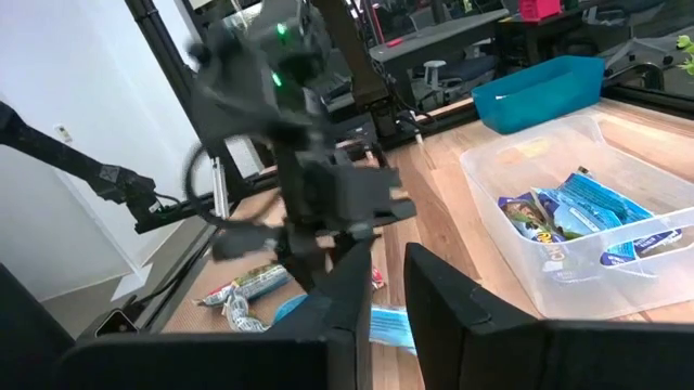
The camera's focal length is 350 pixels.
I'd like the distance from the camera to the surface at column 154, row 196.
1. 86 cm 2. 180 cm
1. 86 cm

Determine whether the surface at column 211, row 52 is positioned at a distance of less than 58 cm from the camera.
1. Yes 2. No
1. Yes

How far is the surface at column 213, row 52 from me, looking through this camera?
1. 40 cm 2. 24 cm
2. 24 cm

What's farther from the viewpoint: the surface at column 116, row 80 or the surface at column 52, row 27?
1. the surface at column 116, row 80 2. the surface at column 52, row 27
1. the surface at column 116, row 80

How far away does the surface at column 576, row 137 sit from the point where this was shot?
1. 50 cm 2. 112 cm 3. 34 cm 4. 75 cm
1. 50 cm

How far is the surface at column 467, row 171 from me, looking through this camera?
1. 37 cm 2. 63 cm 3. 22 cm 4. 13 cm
1. 37 cm

